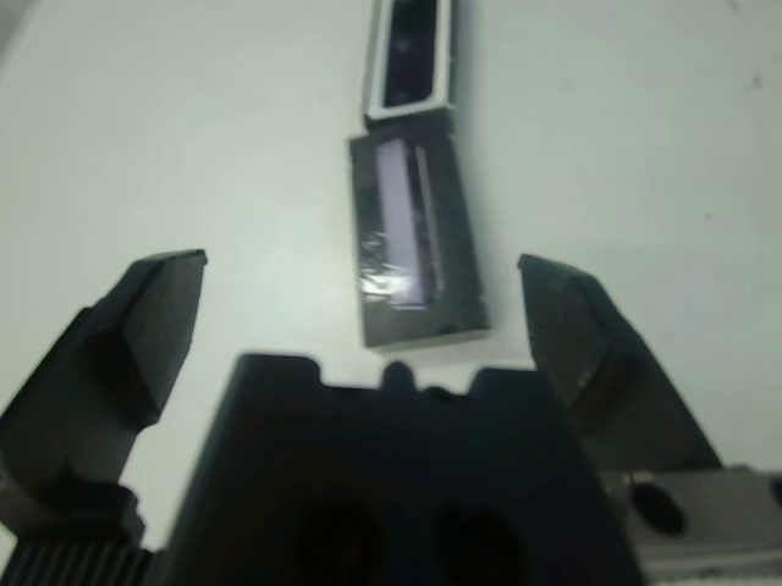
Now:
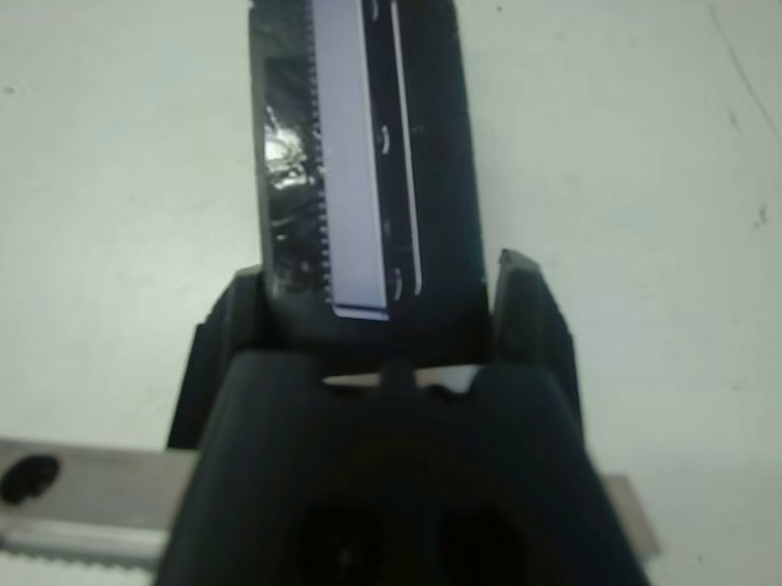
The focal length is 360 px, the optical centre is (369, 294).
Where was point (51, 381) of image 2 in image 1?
[248, 255]
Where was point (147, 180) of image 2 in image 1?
[287, 146]
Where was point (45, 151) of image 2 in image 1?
[236, 142]
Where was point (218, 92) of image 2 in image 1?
[322, 86]
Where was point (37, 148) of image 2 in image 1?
[231, 141]
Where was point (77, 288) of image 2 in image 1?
[257, 209]
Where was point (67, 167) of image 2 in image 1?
[247, 148]
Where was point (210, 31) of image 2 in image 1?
[316, 50]
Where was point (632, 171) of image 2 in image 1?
[625, 66]
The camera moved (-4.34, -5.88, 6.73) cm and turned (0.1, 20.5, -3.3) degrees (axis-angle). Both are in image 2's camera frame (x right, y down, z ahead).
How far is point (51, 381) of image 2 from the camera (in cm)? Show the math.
Same point in image 1: (248, 255)
Lens distortion: small
Corrected for the turn = (248, 255) rotated by (-0.1, -20.5, 3.3) degrees = (80, 234)
Shift in y = 234 − 381 = -147 px
Pixels from centre = 234 − 294 = -60 px
Depth = (focal length × move down − pixels from centre × move ahead) ÷ shift = (360 × (-5.88) − (-60) × 6.73) ÷ (-147) = (-2116.8 − (-403.8)) ÷ (-147) = -1713 ÷ (-147) = 11.7 cm
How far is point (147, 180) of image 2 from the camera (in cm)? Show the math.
Same point in image 1: (287, 146)
Lens distortion: small
Corrected for the turn = (287, 146) rotated by (-0.1, -20.5, 3.3) degrees = (143, 114)
Shift in y = 114 − 180 = -66 px
Pixels from centre = 114 − 294 = -180 px
Depth = (focal length × move down − pixels from centre × move ahead) ÷ shift = (360 × (-5.88) − (-180) × 6.73) ÷ (-66) = (-2116.8 − (-1211.4)) ÷ (-66) = -905.4 ÷ (-66) = 13.7 cm
